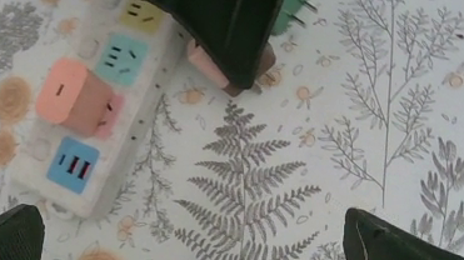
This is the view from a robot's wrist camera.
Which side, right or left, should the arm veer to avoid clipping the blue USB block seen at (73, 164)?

right

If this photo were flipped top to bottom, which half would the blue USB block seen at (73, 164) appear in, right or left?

left

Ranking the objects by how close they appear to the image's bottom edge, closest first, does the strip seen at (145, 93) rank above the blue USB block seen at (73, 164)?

no

